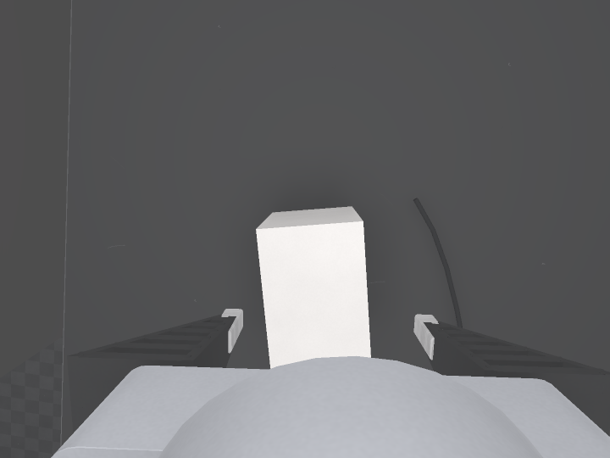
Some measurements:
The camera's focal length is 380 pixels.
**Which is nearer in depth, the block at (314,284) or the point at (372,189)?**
the block at (314,284)

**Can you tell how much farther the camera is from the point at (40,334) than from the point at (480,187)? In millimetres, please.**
about 502 mm

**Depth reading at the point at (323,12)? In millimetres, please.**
about 221 mm

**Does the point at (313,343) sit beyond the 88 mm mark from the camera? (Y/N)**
Y

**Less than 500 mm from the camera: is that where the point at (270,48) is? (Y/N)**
Y

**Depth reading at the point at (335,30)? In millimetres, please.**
about 222 mm

